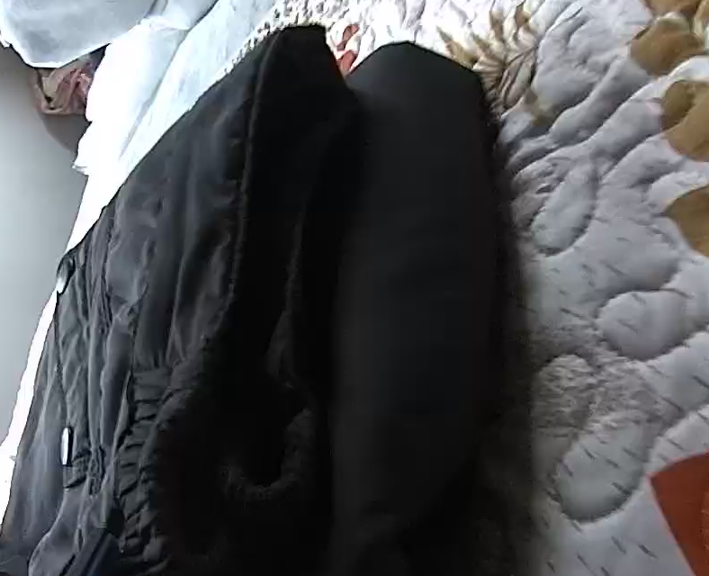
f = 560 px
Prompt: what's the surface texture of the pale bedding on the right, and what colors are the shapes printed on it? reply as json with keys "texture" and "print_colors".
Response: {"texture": "quilted", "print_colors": ["brown", "red"]}

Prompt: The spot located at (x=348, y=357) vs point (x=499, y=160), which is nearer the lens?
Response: The spot located at (x=348, y=357).

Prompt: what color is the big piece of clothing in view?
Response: black

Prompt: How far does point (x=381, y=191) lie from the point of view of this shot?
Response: 13.5 centimeters.

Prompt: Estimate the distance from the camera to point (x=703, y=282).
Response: 9.6 centimeters.

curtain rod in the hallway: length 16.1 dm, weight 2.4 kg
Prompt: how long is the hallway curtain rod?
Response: the hallway curtain rod is 16.1 dm long.

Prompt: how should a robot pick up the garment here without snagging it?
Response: pinch a thick fold of the fabric away from the shiny snaps and lift slowly.

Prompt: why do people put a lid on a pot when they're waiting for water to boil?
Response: the lid traps heat and steam so the water boils faster.

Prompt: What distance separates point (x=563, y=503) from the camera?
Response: 10.3 centimeters.

